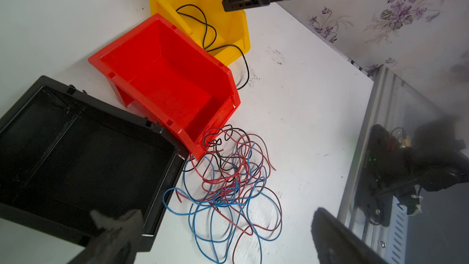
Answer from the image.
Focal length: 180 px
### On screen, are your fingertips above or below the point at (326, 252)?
above

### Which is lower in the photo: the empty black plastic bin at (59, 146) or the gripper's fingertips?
the gripper's fingertips

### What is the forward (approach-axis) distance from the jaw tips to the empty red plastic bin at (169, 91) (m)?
0.231 m

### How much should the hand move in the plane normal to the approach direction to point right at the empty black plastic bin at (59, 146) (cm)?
22.3 cm to the left and 5.2 cm down

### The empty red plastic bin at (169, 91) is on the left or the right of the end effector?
left

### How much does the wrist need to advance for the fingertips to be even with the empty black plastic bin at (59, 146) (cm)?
13.2 cm

